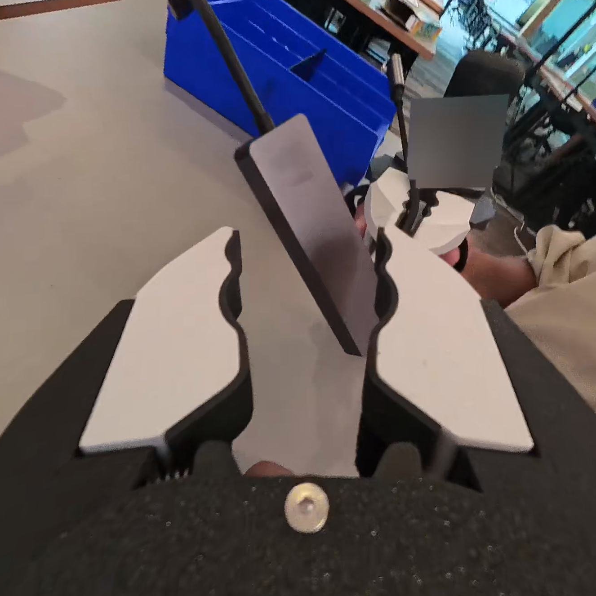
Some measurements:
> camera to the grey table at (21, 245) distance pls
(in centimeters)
The depth is 25.9cm.
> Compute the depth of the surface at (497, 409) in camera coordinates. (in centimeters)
It's roughly 6.7cm from the lens.
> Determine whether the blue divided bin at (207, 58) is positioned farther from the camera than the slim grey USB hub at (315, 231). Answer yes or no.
Yes.
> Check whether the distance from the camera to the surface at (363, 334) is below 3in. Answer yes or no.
No.
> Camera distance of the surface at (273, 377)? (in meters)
Depth: 0.294m.
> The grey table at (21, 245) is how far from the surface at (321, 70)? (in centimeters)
My estimate is 48.2cm.
